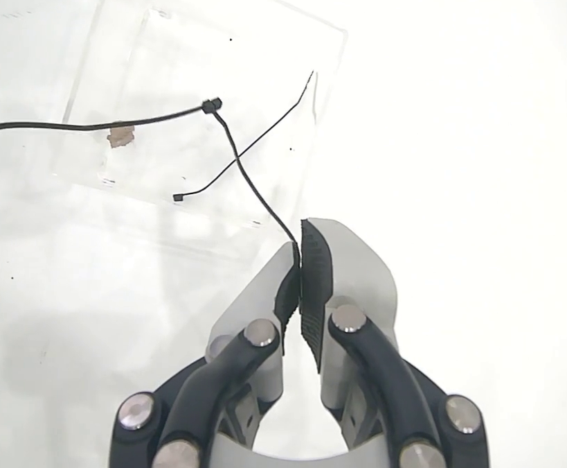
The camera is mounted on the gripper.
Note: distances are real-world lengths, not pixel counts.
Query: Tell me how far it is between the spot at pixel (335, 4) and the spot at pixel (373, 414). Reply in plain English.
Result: About 0.207 m apart.
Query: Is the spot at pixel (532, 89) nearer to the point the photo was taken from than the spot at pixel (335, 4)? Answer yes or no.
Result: no
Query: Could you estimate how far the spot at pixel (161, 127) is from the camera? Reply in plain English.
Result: Roughly 0.175 m.
